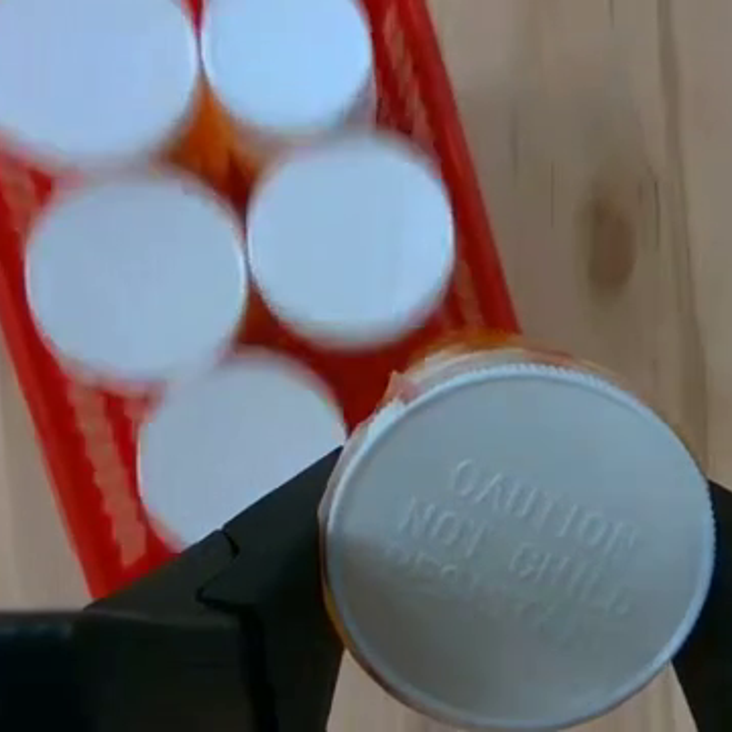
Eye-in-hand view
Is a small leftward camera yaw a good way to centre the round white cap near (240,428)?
yes
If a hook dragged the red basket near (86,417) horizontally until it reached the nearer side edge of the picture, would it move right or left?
left
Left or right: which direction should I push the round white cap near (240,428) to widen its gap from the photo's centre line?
left
